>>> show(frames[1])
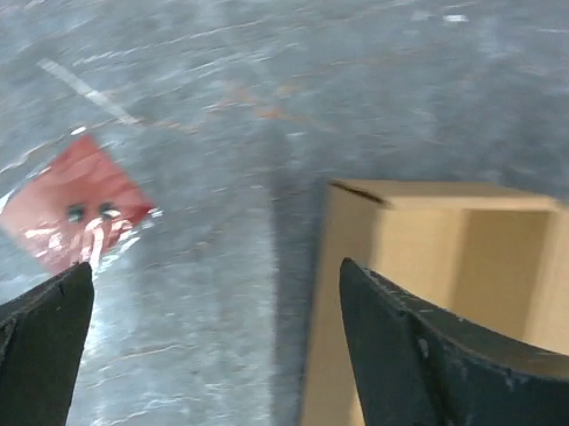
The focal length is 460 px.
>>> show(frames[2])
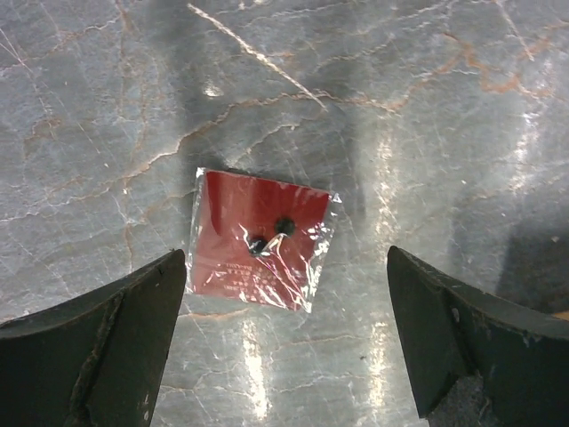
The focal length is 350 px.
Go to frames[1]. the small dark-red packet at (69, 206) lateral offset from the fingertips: 8.5 cm left.
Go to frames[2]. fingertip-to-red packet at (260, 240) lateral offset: 1.2 cm left.
